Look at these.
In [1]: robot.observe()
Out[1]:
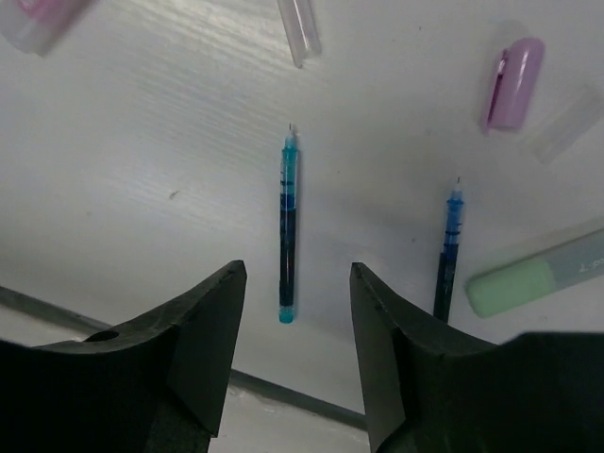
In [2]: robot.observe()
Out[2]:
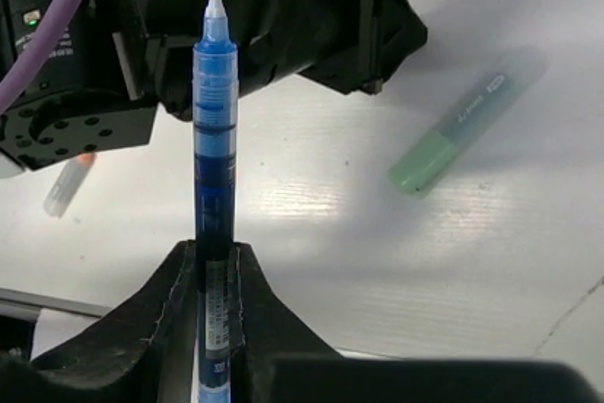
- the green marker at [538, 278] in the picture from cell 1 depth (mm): 207
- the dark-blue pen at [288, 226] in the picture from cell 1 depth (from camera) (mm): 218
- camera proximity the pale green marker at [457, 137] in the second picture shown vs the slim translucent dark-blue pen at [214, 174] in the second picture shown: slim translucent dark-blue pen
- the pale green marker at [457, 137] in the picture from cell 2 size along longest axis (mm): 122
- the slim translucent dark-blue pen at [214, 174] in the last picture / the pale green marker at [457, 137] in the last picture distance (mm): 288
